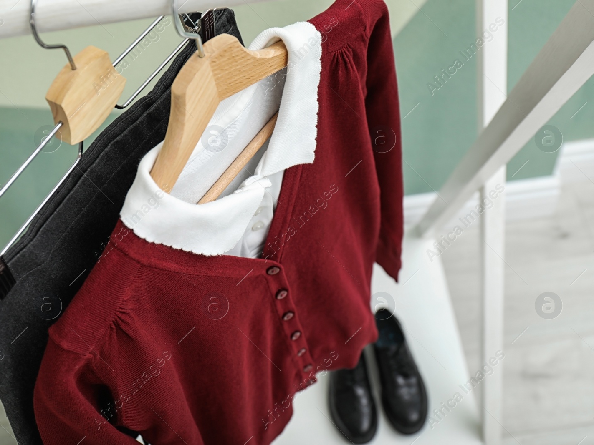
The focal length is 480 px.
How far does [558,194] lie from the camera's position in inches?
58.2

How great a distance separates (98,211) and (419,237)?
97cm

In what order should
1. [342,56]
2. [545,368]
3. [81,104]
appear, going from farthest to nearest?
[545,368] → [342,56] → [81,104]

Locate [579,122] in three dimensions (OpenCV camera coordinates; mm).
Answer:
(808, -285, 1361)

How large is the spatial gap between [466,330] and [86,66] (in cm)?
127

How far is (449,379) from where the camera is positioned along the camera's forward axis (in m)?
1.11

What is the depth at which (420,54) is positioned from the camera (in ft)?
3.36

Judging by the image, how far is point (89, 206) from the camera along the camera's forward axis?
0.44m

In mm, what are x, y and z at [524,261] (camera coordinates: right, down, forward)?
(694, 119, 1449)

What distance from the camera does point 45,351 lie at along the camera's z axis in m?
0.43

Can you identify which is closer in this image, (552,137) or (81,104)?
(81,104)

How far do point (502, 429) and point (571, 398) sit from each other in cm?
21

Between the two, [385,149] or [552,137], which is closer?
[385,149]

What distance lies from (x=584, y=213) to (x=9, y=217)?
1.61 m

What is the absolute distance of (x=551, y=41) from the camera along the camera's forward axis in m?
0.50

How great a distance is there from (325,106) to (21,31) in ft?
0.97

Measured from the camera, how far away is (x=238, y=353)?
602 millimetres

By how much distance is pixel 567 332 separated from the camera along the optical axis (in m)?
1.32

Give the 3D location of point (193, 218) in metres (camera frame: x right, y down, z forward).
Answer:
(-0.09, 0.00, 0.42)

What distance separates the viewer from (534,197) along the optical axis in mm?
1470

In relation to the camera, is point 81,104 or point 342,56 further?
point 342,56

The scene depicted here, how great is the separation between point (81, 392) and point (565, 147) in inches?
57.6

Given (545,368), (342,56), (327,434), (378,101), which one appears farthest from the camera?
(545,368)
